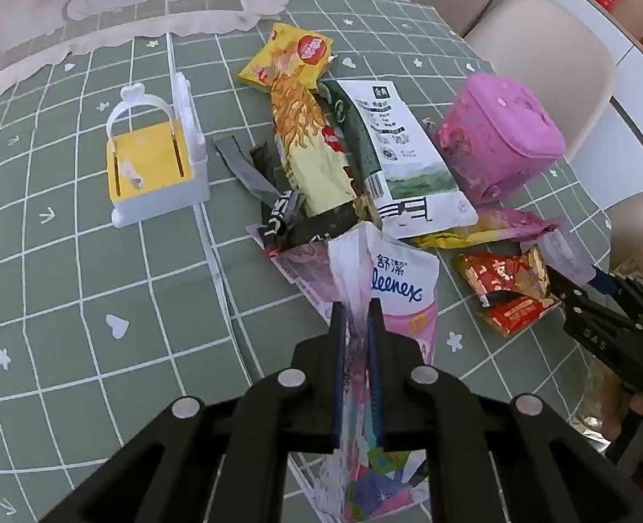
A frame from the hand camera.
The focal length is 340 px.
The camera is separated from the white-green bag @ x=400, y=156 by 224 millimeters.
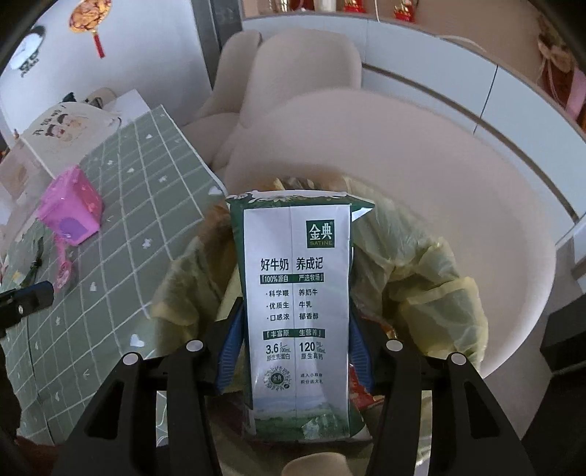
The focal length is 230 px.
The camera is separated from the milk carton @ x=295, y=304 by 102 millimeters.
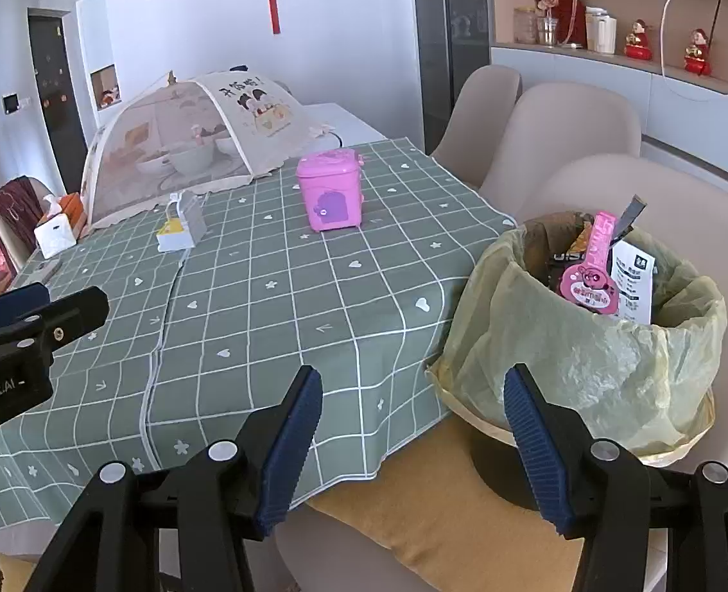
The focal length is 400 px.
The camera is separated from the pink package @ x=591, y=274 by 280 millimeters.
